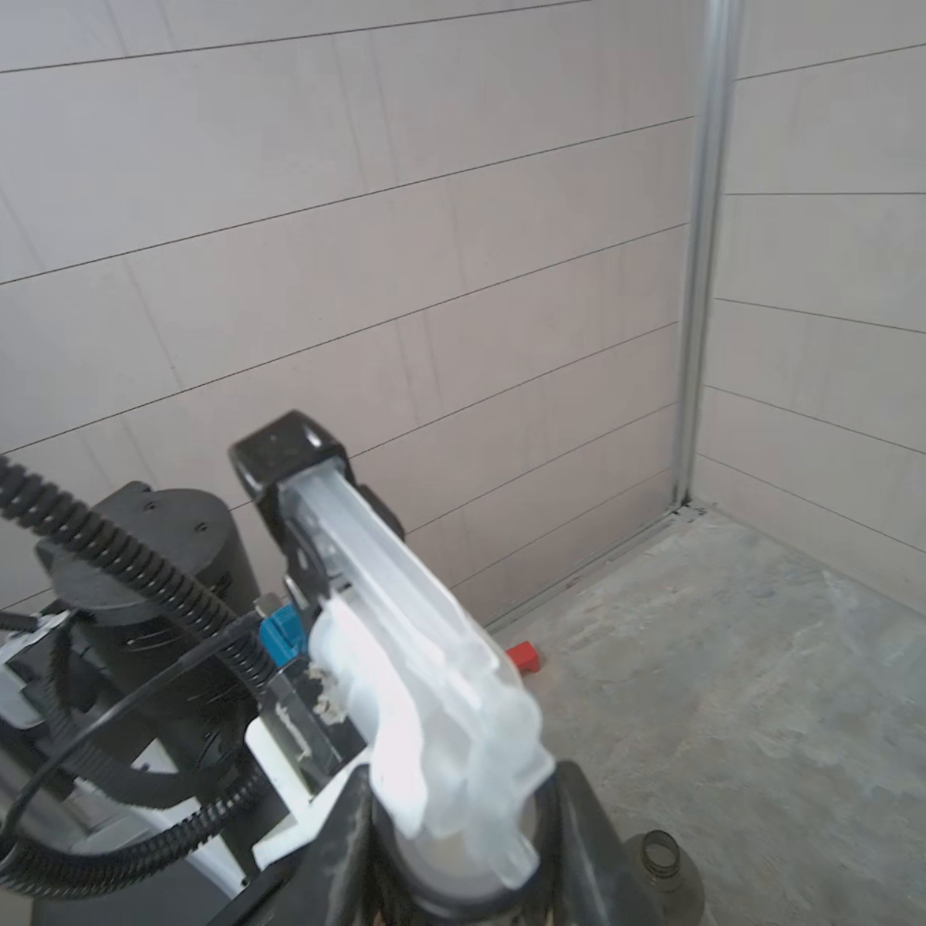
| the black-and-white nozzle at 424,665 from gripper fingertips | 0.03 metres |
